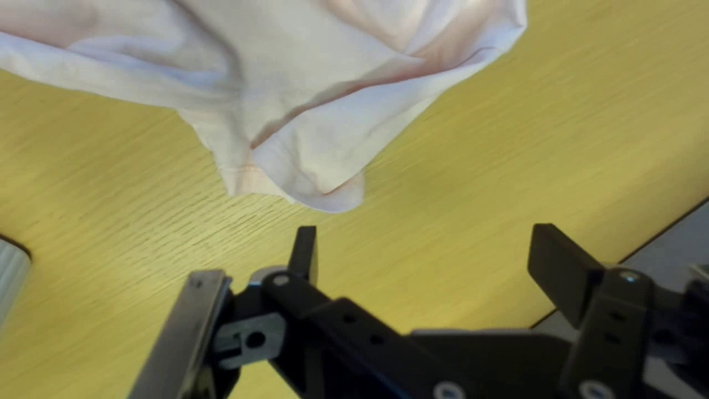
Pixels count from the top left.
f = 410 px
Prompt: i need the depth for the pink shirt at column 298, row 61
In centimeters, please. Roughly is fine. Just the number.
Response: 23

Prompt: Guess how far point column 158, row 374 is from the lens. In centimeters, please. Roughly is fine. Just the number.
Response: 8

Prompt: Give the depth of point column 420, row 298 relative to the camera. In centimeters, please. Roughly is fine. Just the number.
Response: 37

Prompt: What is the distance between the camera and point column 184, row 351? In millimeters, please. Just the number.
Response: 87

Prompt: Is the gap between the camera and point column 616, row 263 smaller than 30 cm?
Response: no

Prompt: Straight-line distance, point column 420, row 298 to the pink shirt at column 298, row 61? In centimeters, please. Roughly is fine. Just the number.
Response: 24

